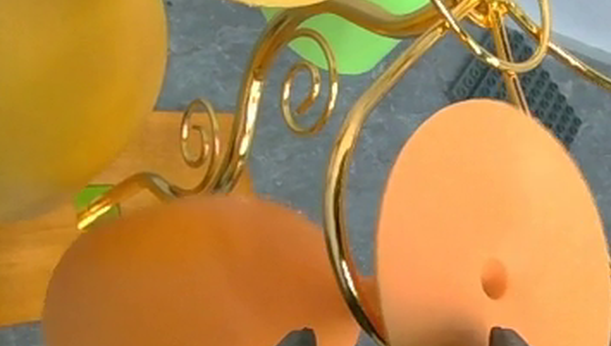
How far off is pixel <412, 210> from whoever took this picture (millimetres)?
approximately 138 millimetres
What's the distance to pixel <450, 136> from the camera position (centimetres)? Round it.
approximately 15 centimetres
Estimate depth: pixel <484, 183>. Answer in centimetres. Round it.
approximately 15 centimetres
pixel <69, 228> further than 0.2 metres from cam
yep
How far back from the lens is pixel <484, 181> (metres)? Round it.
approximately 0.15 metres
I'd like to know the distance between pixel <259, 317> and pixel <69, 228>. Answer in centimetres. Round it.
approximately 27 centimetres
